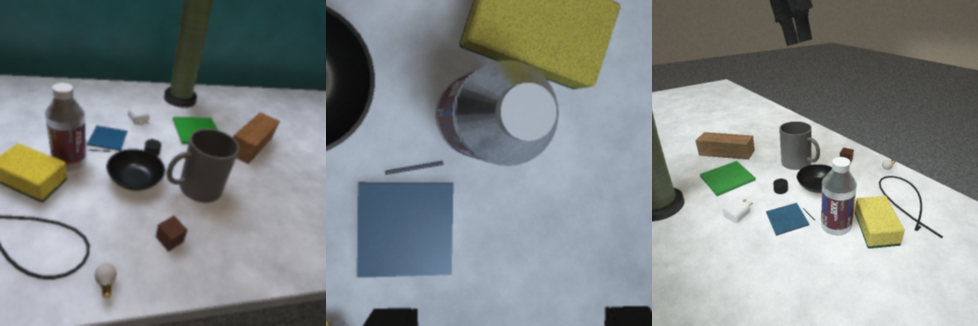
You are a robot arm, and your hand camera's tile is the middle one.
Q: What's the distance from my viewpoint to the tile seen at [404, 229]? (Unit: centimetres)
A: 44.4cm
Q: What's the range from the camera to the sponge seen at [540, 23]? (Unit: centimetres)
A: 41.9cm
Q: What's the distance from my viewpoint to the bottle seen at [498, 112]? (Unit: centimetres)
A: 31.3cm
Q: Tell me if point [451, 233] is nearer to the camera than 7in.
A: no
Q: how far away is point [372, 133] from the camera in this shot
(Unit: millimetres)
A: 440mm
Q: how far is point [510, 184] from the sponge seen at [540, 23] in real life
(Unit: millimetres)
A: 124mm
